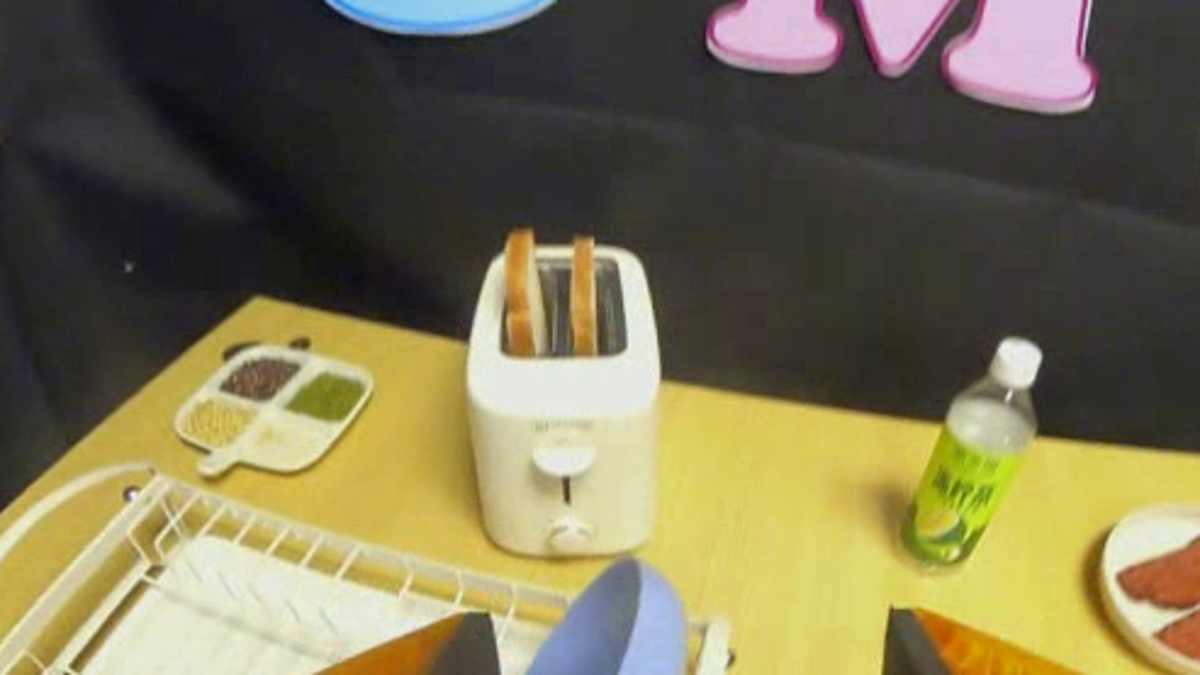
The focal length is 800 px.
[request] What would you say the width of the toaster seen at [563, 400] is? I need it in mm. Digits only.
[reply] 112
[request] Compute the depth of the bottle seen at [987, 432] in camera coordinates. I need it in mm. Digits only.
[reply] 479
